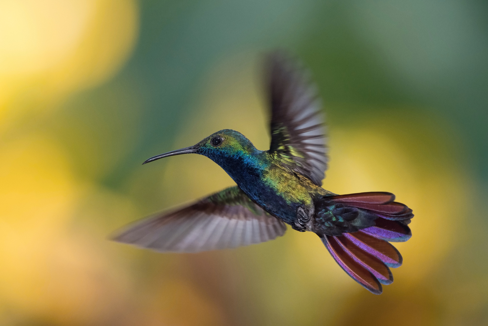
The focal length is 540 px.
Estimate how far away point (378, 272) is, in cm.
19.3
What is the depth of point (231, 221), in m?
0.266
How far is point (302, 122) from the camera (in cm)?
21.0
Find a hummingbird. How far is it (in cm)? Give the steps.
Position in the image: (282, 191)
Edges: (145, 162), (411, 213)
Apparent size = sqrt((411 - 145)**2 + (213 - 162)**2) = 271 px
Actual size ~ 10.2 cm
Depth = focal length * actual size / apparent size = 540 * 10.2 / 271 = 20.3 cm
